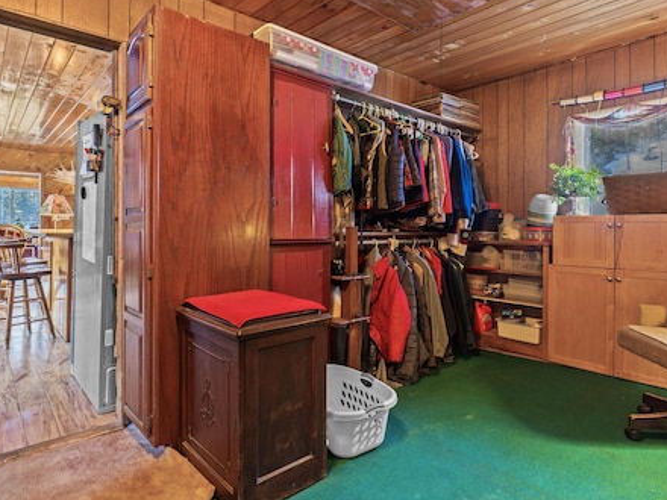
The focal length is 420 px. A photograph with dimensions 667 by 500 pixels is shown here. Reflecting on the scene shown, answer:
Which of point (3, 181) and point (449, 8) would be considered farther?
point (3, 181)

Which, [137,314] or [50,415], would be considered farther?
[50,415]

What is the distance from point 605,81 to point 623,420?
2.60 meters

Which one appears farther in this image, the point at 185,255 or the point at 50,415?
the point at 50,415

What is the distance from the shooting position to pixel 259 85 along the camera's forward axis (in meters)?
2.19

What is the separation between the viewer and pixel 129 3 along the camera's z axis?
2239mm

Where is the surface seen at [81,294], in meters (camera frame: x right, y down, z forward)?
(-1.62, 0.28, 2.77)

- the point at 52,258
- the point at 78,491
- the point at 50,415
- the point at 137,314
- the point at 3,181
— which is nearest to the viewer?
the point at 78,491

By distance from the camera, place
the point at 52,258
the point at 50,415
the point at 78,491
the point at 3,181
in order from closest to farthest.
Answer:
1. the point at 78,491
2. the point at 50,415
3. the point at 52,258
4. the point at 3,181

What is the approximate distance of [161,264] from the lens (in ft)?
6.25

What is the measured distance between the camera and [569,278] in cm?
319

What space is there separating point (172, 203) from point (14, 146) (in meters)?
7.15

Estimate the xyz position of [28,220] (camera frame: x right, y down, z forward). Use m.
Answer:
(-5.73, -0.57, 8.08)

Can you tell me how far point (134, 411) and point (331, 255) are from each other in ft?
4.42

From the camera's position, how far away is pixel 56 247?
4.29m

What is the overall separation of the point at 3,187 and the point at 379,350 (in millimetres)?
7943

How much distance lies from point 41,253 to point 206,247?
6922 mm

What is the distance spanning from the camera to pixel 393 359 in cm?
283

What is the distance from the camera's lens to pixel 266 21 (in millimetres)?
2821

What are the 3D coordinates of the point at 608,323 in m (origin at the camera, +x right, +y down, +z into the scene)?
(1.99, 0.53, 3.00)

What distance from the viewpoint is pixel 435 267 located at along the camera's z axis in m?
3.26

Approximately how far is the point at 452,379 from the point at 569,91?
2614 millimetres

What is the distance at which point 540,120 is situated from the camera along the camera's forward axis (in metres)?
3.68
